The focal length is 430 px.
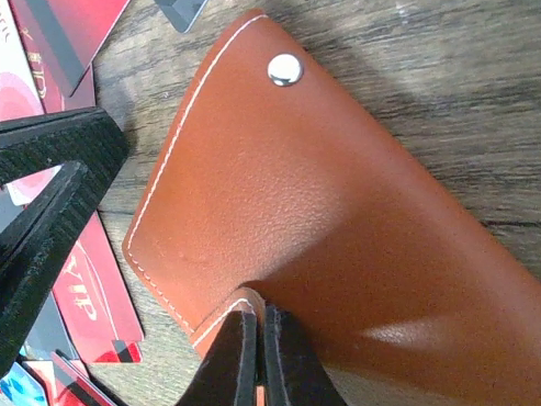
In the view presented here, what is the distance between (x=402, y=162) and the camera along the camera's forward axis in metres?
0.08

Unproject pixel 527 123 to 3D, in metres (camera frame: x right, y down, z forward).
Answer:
(0.043, -0.014, 0.073)

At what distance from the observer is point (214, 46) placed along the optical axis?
0.289 ft

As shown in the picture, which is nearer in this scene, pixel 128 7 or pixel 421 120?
pixel 421 120

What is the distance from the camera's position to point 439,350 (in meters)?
0.08

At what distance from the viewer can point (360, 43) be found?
0.275ft

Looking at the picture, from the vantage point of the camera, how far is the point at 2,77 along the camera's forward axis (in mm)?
169

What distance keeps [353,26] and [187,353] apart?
124 millimetres

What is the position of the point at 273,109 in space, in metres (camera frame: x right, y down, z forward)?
(0.001, -0.018, 0.083)

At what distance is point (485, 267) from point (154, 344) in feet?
0.43

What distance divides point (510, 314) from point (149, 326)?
12.9 cm

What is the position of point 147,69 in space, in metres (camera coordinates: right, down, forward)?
(-0.035, -0.038, 0.119)

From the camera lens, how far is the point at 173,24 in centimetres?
10.8

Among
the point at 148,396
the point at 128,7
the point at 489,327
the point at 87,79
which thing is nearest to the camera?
the point at 489,327

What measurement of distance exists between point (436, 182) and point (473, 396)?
1.50 inches

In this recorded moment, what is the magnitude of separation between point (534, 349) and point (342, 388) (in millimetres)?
37

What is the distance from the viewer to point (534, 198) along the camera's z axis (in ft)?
0.25

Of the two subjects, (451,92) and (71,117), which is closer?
(451,92)

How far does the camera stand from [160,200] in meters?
0.11

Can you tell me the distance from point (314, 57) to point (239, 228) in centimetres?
4.0

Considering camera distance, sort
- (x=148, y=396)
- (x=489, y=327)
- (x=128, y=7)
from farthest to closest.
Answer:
(x=148, y=396) → (x=128, y=7) → (x=489, y=327)

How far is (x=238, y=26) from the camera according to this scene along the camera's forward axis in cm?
8.5

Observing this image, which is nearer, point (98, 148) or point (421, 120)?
point (421, 120)
